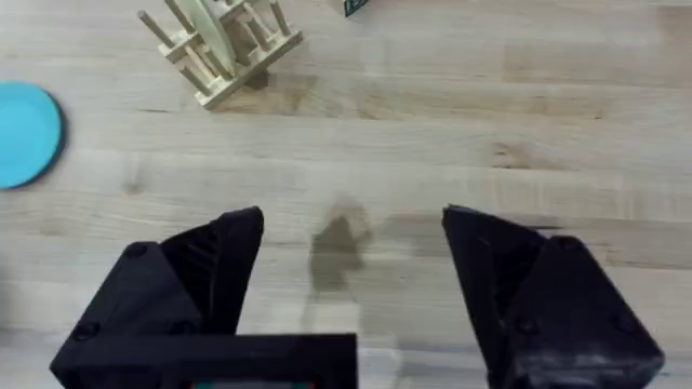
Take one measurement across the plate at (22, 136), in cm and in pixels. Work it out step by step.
Physical span ≈ 10.3 cm
Opposite edges: (34, 85), (34, 182)
Span in pixels = 182 − 85 = 97 px
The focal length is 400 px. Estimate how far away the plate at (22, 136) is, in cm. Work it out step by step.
Distance = focal length × physical span ÷ span in pixels = 400 × 10.3 ÷ 97 = 42.5 cm
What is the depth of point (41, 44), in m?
0.434
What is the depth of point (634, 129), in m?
0.399
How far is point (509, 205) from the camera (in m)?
0.391
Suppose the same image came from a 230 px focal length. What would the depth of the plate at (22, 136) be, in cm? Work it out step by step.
Distance = focal length × physical span ÷ span in pixels = 230 × 10.3 ÷ 97 = 24.4 cm
